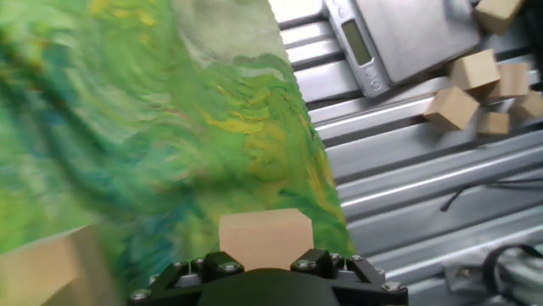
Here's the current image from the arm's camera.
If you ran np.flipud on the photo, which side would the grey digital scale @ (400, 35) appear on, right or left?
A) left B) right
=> B)
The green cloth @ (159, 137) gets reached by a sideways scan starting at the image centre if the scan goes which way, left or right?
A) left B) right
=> A)
